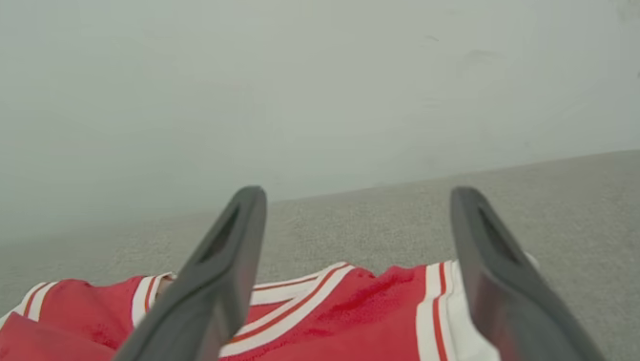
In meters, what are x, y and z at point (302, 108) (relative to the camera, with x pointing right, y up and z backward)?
(-0.020, 0.088, -0.570)

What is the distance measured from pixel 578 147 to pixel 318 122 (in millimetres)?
331

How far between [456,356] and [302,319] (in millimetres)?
99

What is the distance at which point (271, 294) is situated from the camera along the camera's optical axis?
1.057 ft

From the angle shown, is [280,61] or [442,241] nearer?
[442,241]

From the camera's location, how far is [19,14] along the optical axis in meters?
0.544

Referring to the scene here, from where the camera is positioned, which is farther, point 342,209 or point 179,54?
point 179,54

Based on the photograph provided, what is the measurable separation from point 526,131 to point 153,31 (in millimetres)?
461

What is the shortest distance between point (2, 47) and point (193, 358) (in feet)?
2.077

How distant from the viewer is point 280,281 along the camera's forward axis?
339 millimetres

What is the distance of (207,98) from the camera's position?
0.574m

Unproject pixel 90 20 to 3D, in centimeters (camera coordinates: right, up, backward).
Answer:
(-26.0, 18.2, -54.0)

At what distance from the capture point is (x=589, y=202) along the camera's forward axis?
1.144 feet

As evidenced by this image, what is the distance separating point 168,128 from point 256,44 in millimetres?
159

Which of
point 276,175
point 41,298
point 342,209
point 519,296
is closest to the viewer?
point 519,296

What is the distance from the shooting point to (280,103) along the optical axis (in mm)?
569

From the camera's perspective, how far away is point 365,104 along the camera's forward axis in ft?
1.843

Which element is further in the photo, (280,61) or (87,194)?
(87,194)

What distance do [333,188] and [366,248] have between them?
26.9 centimetres

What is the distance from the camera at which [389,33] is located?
52.0cm

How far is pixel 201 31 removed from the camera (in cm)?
53.5

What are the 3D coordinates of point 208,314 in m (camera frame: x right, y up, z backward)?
(-0.018, -0.022, -0.078)

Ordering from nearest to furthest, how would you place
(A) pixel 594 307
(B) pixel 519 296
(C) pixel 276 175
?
(B) pixel 519 296
(A) pixel 594 307
(C) pixel 276 175
